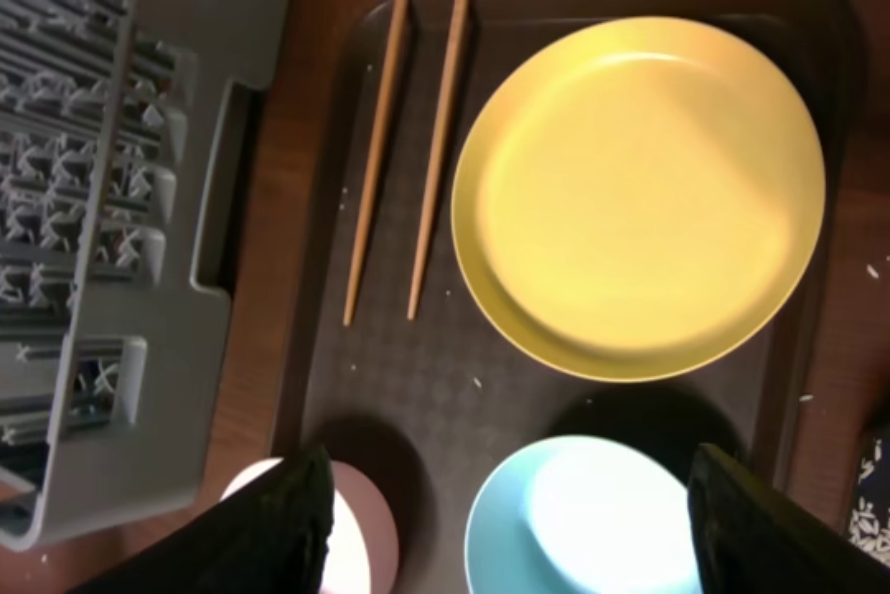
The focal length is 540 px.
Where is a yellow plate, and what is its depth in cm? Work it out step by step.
Pixel: (638, 198)
Endpoints: (454, 199), (823, 199)
Span in pixels = 823 − 454 = 369 px
Physical span ≈ 18.4 cm
Distance from the camera = focal length × physical span / span in pixels = 540 × 18.4 / 369 = 26.9 cm
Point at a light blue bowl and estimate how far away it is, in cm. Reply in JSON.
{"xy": [566, 527], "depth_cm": 28.4}
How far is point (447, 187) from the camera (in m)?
0.327
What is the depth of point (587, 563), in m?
0.279
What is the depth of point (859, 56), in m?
0.249
